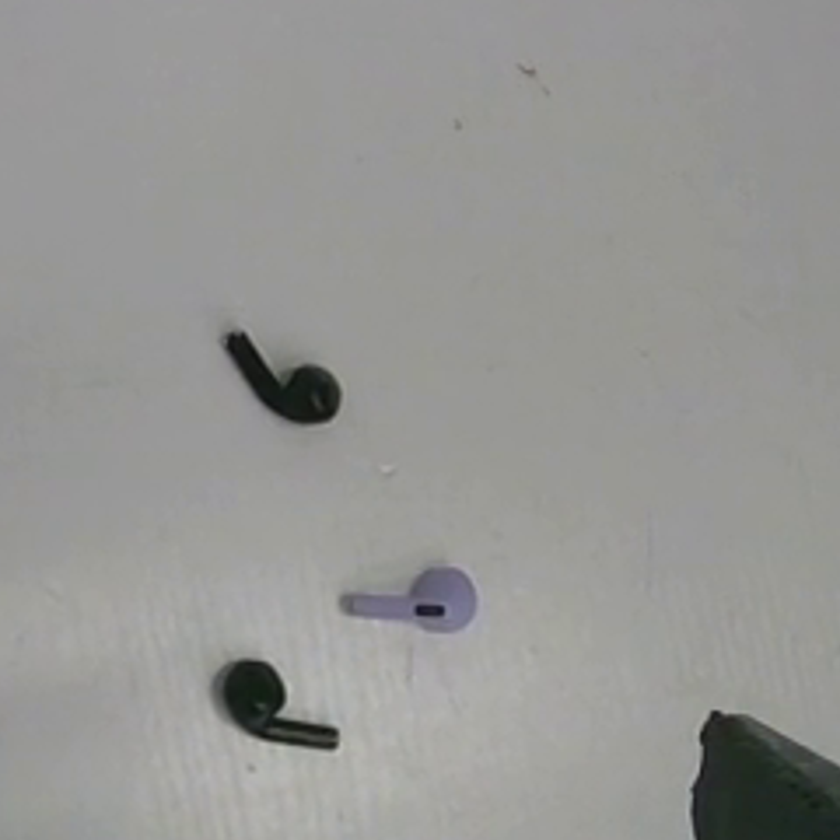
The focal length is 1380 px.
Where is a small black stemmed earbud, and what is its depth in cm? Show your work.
Position in the image: (306, 397)
Opposite edges: (236, 365), (336, 407)
Apparent size = √((336 − 236)² + (407 − 365)²) = 108 px
Actual size ≈ 2.7 cm
Distance from the camera = focal length × actual size / apparent size = 1380 × 2.7 / 108 = 34.5 cm
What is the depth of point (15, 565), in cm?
32.7
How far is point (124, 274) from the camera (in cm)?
34.0
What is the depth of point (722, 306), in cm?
38.8
